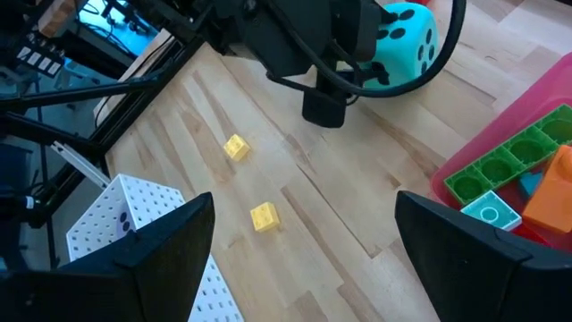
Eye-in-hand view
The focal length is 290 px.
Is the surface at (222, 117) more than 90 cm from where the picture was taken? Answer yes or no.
no

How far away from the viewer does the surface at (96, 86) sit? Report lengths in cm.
Depth: 60 cm.

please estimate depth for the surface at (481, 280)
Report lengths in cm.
Roughly 7 cm from the viewpoint.

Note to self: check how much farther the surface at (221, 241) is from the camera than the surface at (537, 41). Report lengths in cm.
My estimate is 13 cm.

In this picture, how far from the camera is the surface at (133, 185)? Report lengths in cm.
Roughly 44 cm.

